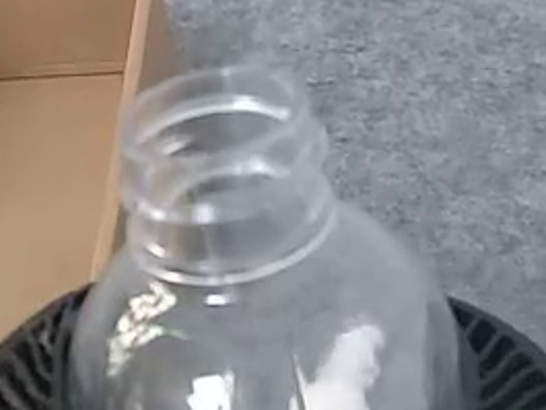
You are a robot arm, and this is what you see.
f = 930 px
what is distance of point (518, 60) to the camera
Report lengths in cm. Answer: 39.1
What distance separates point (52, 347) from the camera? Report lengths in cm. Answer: 11.6
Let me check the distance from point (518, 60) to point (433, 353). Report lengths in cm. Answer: 30.4
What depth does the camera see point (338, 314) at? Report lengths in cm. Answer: 10.4
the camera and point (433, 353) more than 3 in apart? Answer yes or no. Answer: yes
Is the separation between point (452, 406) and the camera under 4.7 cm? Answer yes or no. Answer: no
